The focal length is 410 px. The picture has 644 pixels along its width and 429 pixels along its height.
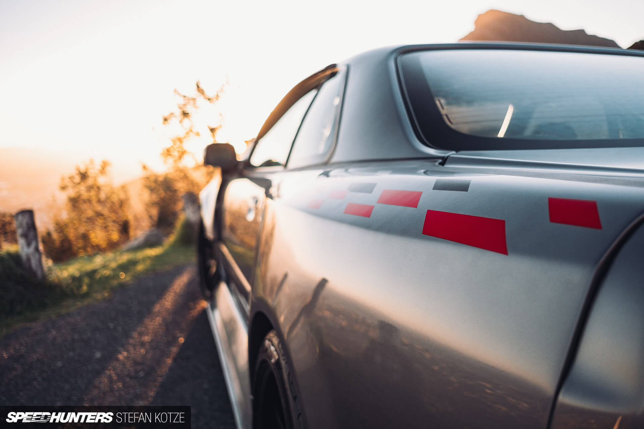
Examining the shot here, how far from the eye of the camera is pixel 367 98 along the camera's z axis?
1449mm

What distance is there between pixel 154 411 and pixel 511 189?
262 cm

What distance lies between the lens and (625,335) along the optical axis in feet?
1.54

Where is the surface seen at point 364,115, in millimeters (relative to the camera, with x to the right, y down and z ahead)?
(149, -344, 1419)

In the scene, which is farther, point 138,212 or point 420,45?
point 138,212

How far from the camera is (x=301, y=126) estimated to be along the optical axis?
211 centimetres

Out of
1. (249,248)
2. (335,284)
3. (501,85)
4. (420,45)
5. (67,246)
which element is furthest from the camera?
(67,246)

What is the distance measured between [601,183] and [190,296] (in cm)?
478

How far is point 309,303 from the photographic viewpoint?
1114 mm

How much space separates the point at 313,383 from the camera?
1.08 meters

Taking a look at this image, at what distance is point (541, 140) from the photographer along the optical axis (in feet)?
3.45

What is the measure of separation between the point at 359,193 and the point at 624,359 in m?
0.72

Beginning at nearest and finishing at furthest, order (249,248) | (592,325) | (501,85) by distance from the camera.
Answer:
(592,325)
(501,85)
(249,248)

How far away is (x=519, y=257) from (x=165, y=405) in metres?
2.67

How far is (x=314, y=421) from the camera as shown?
3.55 ft

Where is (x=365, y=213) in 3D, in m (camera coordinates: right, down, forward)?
(0.11, 0.00, 1.01)

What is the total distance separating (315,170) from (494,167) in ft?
2.72

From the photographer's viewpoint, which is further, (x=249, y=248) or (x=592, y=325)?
(x=249, y=248)

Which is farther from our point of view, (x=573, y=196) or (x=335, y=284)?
(x=335, y=284)

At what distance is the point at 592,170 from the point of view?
733 mm

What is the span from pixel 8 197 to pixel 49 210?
26.1 meters

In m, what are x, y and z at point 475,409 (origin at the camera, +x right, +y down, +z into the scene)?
(0.23, 0.29, 0.62)

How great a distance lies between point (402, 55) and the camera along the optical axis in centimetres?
152
